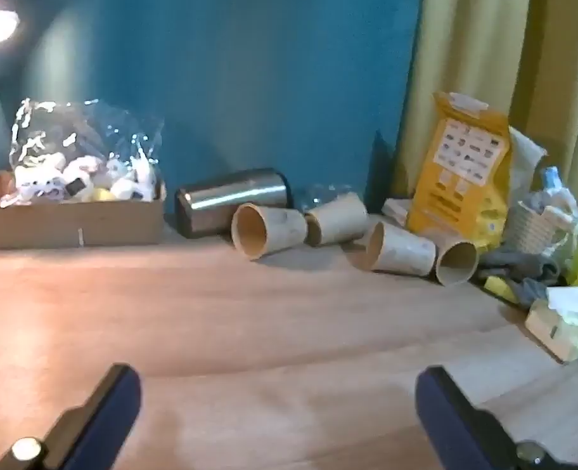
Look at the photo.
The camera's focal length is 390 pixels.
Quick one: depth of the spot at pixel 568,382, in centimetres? 35.9 cm
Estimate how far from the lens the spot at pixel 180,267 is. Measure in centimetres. 45.8 cm
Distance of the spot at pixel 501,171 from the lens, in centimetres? 52.0 cm
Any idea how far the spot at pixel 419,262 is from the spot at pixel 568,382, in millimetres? 262 mm
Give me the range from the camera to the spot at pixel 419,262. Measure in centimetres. 51.1 cm
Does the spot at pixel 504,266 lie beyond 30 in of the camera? No
